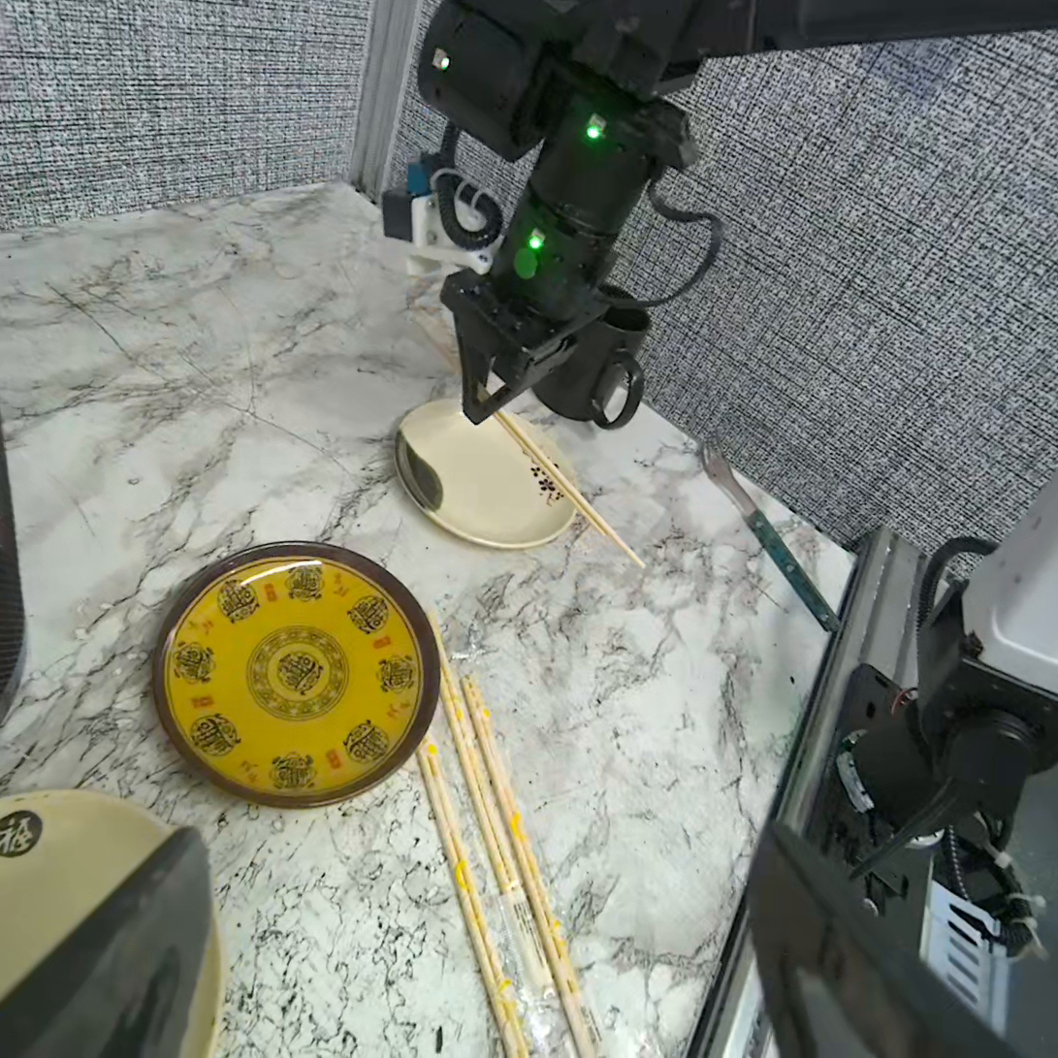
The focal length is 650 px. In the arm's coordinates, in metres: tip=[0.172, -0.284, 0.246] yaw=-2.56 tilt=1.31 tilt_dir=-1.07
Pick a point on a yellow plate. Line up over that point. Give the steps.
Yellow plate: pixel (295, 676)
Spot straight below the gripper: below the image
Gap right in the image: about -0.024 m
Gap up in the image: about 0.156 m
Image right, in the arm's axes = (cos(yaw), sin(yaw)) = (cos(-2.56), sin(-2.56)) = (-0.836, -0.549)
Image up, in the arm's axes = (-sin(yaw), cos(yaw)) = (0.549, -0.836)
Move = gap right * image right + gap up * image up = -0.024 * (-0.836, -0.549) + 0.156 * (0.549, -0.836) = (0.106, -0.117) m
New position = tip + move = (0.172, -0.284) + (0.106, -0.117) = (0.278, -0.401) m
Distance to move = sqrt(0.106^2 + (-0.117)^2) = 0.158 m
Lined up before the move (within 0.02 m)? 0.158 >= 0.02, so no
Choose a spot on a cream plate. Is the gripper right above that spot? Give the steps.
Cream plate: pixel (501, 506)
Spot straight below the gripper: below the image
Gap right in the image: about 0.098 m
Gap up in the image: about 0.313 m
Image right, in the arm's axes = (cos(yaw), sin(yaw)) = (cos(-2.56), sin(-2.56)) = (-0.836, -0.549)
Image up, in the arm's axes = (-sin(yaw), cos(yaw)) = (0.549, -0.836)
Move = gap right * image right + gap up * image up = 0.098 * (-0.836, -0.549) + 0.313 * (0.549, -0.836) = (0.090, -0.315) m
New position = tip + move = (0.172, -0.284) + (0.090, -0.315) = (0.262, -0.599) m
Distance to move = sqrt(0.090^2 + (-0.315)^2) = 0.328 m
Lined up (within 0.02 m)? 0.328 >= 0.02, so no
